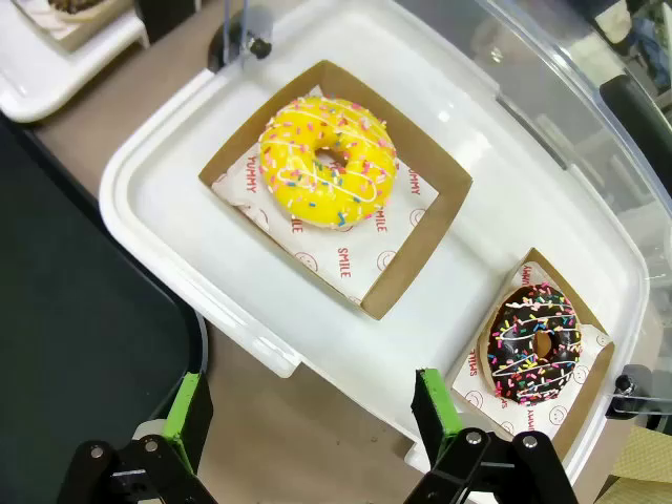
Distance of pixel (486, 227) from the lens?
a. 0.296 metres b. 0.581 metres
a
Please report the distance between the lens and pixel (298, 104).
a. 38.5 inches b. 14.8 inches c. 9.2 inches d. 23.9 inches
c
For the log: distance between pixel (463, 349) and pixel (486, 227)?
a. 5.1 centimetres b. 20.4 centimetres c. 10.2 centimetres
c
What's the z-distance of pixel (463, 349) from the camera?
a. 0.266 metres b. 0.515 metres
a
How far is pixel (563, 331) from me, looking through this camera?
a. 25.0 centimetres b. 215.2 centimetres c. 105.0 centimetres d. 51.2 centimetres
a
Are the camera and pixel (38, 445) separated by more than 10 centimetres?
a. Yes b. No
a
